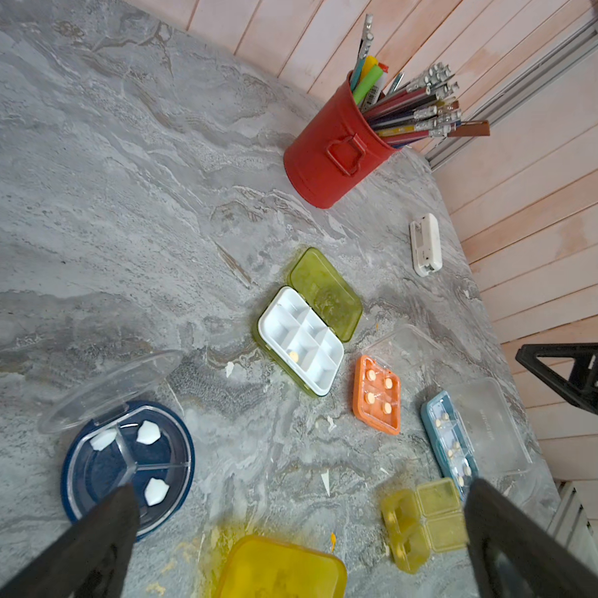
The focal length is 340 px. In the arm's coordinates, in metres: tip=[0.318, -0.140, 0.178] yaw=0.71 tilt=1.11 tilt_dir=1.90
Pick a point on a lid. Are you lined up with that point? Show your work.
Lid: pixel (316, 279)
Going straight down, the gripper lands at: (140, 502)
Gap right in the image ≈ 0.143 m
Gap up in the image ≈ 0.209 m
Image right, in the arm's axes = (cos(yaw), sin(yaw)) = (cos(0.71), sin(0.71)) = (0.758, 0.652)
Image up, in the arm's axes = (-sin(yaw), cos(yaw)) = (-0.652, 0.758)
Move = gap right * image right + gap up * image up = 0.143 * (0.758, 0.652) + 0.209 * (-0.652, 0.758) = (-0.028, 0.252) m
Goal = tip + move = (0.318, -0.140) + (-0.028, 0.252) = (0.290, 0.112) m
Length of the move = sqrt((-0.028)^2 + 0.252^2) = 0.254 m
Lined up (within 0.02 m)? 0.254 >= 0.02, so no
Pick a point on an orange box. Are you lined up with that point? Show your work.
Orange box: pixel (370, 412)
Going straight down, the gripper lands at: (140, 502)
Gap right in the image ≈ 0.211 m
Gap up in the image ≈ 0.080 m
Image right, in the arm's axes = (cos(yaw), sin(yaw)) = (cos(0.71), sin(0.71)) = (0.758, 0.652)
Image up, in the arm's axes = (-sin(yaw), cos(yaw)) = (-0.652, 0.758)
Move = gap right * image right + gap up * image up = 0.211 * (0.758, 0.652) + 0.080 * (-0.652, 0.758) = (0.108, 0.198) m
Goal = tip + move = (0.318, -0.140) + (0.108, 0.198) = (0.426, 0.058) m
Length of the move = sqrt(0.108^2 + 0.198^2) = 0.226 m
Lined up (within 0.02 m)? 0.226 >= 0.02, so no
